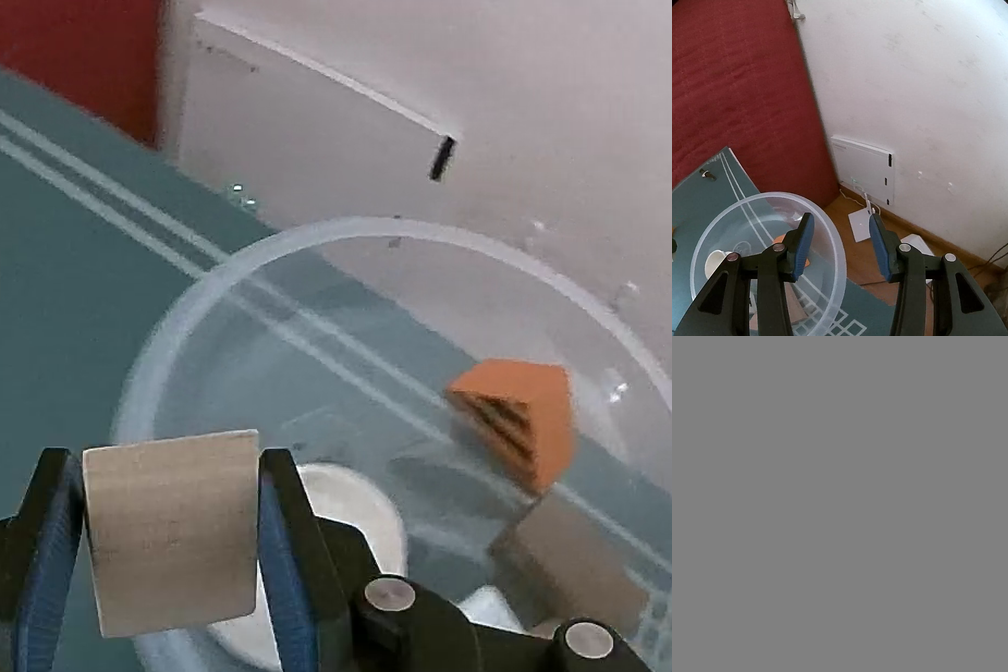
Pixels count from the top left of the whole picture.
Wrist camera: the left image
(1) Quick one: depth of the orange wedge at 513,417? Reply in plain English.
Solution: Along the camera's viewing axis, the orange wedge at 513,417 is 245 millimetres out.
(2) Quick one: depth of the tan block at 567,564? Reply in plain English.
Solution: Along the camera's viewing axis, the tan block at 567,564 is 218 millimetres out.
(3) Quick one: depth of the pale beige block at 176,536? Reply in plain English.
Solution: Along the camera's viewing axis, the pale beige block at 176,536 is 109 millimetres out.
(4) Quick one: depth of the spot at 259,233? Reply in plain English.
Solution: Along the camera's viewing axis, the spot at 259,233 is 291 millimetres out.
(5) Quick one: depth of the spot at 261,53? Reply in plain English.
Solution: Along the camera's viewing axis, the spot at 261,53 is 847 millimetres out.
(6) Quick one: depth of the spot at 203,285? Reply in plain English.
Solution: Along the camera's viewing axis, the spot at 203,285 is 220 millimetres out.
